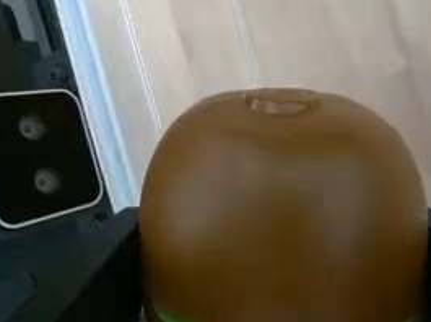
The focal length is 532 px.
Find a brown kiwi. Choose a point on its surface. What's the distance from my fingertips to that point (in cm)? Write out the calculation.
Where the fingertips would meet: at (276, 229), depth: about 10.9 cm
Brown kiwi: at (280, 241), depth: about 8.3 cm
Ahead = object depth - fingertip depth = 8.3 - 10.9 = -2.6 cm
Right of the fingertips: about -0.2 cm
Down from the fingertips: about -0.3 cm
Distance = sqrt(ahead^2 + right^2 + down^2) = sqrt((-2.6)^2 + (-0.2)^2 + (-0.3)^2) = 2.6 cm
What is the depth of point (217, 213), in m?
0.08
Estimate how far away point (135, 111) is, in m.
0.13
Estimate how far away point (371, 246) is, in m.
0.08
